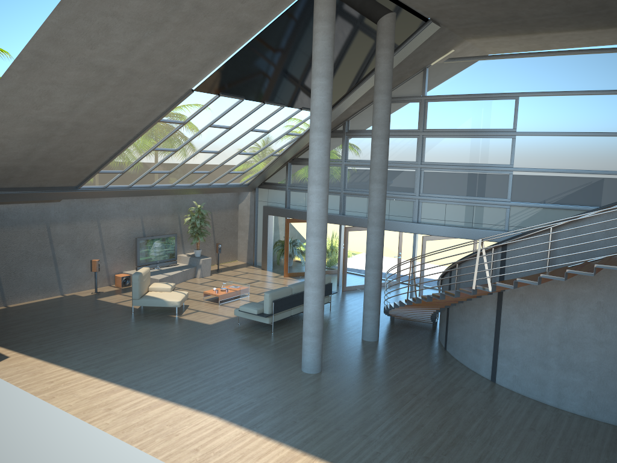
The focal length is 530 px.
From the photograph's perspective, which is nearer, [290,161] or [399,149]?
[399,149]

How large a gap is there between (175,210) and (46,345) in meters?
7.58

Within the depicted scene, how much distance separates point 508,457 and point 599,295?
2.90 meters

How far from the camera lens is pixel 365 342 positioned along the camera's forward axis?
11663mm

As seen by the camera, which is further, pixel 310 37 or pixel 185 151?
pixel 185 151

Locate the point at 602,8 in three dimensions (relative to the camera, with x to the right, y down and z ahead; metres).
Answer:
(5.92, -4.48, 10.74)

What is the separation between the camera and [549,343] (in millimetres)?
8802

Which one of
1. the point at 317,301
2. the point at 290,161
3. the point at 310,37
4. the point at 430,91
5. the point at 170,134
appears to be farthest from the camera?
the point at 290,161

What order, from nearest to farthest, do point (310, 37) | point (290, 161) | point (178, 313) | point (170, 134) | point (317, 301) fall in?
point (317, 301), point (310, 37), point (170, 134), point (178, 313), point (290, 161)

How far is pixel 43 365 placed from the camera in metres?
9.82

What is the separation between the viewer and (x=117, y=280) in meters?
15.8

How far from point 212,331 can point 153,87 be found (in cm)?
541

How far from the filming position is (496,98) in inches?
538

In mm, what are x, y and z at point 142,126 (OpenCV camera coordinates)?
(-3620, -2293, 11651)

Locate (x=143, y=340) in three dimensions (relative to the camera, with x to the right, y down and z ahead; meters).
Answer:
(-3.51, 2.31, 11.33)

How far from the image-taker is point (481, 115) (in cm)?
1392

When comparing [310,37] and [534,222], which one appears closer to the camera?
[310,37]

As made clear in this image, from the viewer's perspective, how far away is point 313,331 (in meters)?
9.75

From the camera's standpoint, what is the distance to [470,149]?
14153mm

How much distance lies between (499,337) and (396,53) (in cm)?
704

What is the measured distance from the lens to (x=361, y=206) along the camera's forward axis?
53.1 ft

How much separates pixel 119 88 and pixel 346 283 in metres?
8.97

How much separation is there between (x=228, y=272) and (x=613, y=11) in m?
13.1
